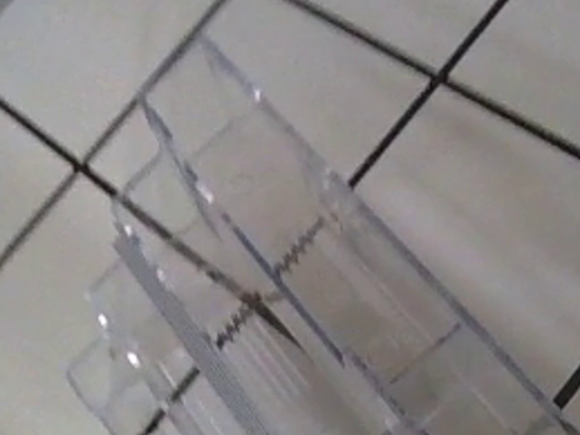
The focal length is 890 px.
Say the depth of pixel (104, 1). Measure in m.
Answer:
Looks like 0.384 meters.
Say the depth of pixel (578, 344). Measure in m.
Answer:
Looks like 0.252 meters.
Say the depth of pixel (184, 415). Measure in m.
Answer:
Looks like 0.285 meters.
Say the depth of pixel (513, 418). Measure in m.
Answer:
Looks like 0.249 meters.
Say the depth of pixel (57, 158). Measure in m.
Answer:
Looks like 0.355 meters.
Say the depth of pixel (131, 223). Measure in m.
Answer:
Looks like 0.330 meters.
